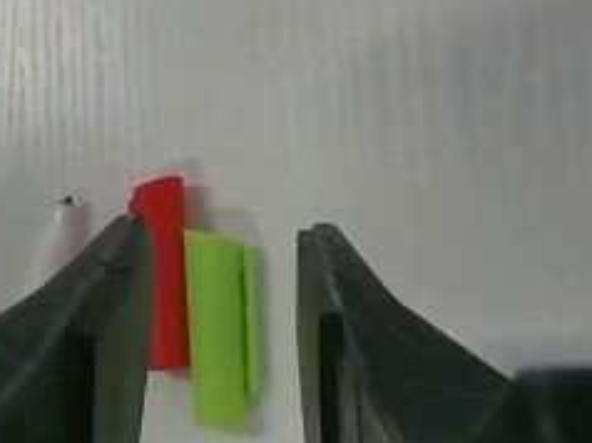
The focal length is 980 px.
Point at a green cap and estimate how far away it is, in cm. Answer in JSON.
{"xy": [225, 302], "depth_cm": 21.0}
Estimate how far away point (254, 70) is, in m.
0.222
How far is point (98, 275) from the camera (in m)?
0.118
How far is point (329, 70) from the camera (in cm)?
21.7
